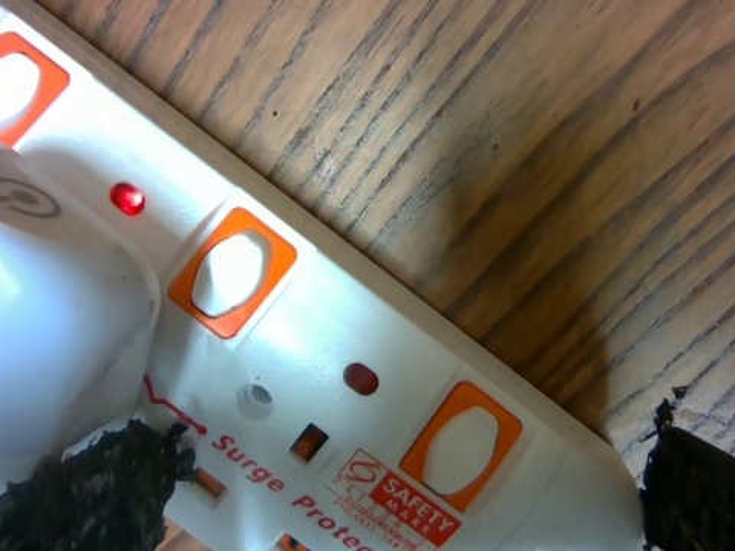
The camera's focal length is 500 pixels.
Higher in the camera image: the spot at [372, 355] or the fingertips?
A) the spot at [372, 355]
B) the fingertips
A)
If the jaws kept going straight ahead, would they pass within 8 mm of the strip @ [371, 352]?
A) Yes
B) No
B)
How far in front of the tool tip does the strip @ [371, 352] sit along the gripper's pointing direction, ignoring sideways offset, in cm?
0.8 cm.
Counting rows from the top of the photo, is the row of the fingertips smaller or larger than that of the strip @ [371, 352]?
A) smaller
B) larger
B)
